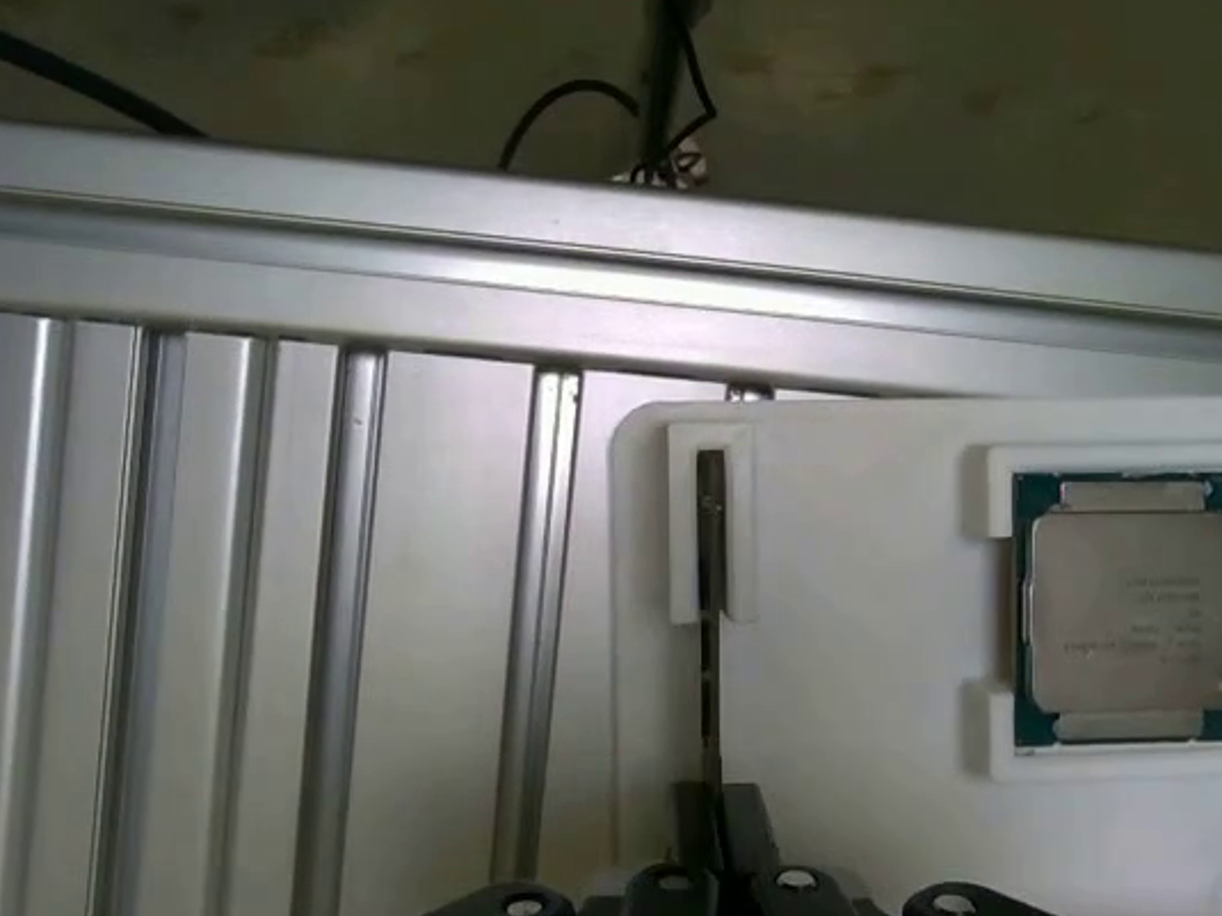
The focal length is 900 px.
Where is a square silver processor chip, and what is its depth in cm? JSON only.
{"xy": [1136, 595], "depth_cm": 17.0}
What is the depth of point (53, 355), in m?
0.179
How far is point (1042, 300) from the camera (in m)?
0.190
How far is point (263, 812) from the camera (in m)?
0.181
